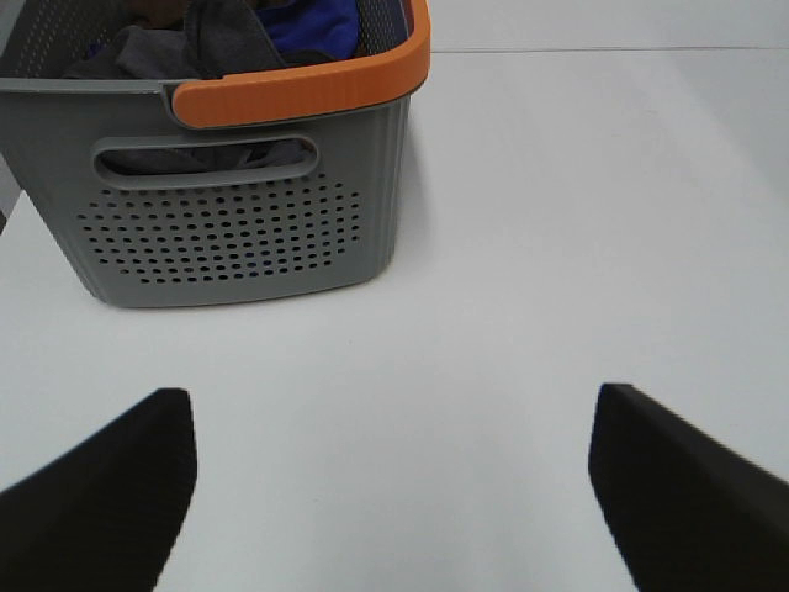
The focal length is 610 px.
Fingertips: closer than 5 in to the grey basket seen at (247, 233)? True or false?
false
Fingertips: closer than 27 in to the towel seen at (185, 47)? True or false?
true
